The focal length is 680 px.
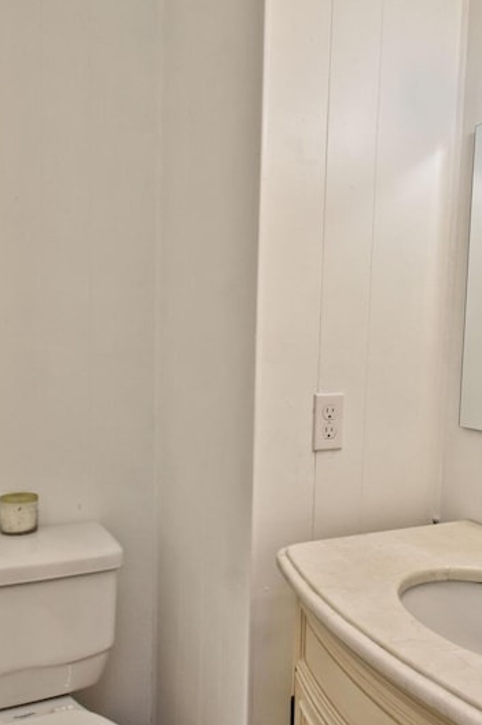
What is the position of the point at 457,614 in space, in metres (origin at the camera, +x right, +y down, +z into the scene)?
(0.37, 0.43, 1.10)

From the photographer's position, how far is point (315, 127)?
1.34 m

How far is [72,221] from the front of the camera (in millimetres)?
1798

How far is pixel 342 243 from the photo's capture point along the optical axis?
4.49 feet

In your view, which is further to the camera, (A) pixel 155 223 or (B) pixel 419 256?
(A) pixel 155 223

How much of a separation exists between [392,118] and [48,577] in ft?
4.00

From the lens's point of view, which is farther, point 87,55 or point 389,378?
point 87,55

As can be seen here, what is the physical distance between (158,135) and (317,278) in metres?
0.78

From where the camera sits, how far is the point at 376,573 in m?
1.07

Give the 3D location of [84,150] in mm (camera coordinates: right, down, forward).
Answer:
(-389, -522, 1811)

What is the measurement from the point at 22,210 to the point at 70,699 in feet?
3.88

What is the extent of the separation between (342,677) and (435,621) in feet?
0.72

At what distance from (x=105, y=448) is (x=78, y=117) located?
0.83 metres

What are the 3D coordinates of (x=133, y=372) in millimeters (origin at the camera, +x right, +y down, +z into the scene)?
(-286, 34, 1865)

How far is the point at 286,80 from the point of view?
1306 millimetres

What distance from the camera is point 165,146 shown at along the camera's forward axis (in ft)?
6.11

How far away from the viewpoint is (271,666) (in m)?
1.31

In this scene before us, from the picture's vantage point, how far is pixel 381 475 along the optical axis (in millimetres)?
1435

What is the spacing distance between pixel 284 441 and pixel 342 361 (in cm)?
21

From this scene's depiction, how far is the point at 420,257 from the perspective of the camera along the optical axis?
1.47 meters

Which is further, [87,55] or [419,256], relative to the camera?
[87,55]
